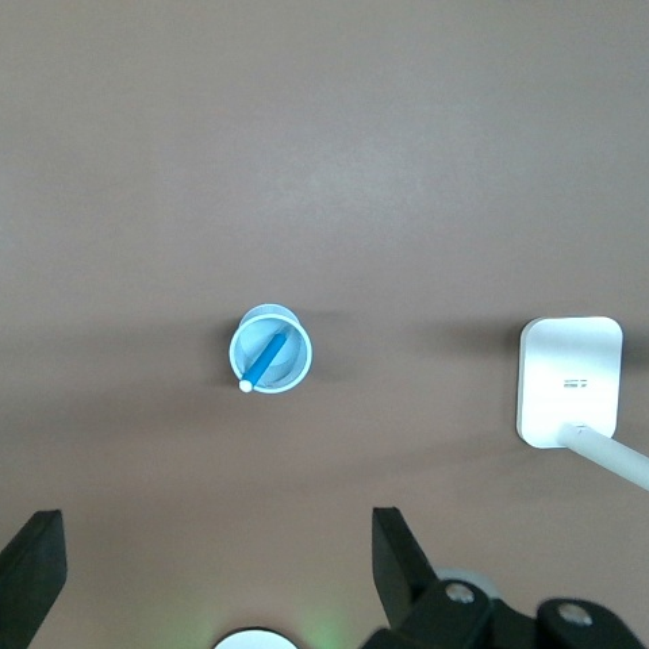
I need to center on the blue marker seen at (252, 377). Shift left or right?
Right

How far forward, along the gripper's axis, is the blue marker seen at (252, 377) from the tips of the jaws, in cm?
~41.1 centimetres

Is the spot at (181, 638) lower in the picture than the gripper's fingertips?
Yes

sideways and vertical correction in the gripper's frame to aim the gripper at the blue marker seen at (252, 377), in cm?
1.3 centimetres to the right, 4.4 centimetres down

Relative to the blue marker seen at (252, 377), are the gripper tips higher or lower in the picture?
Lower

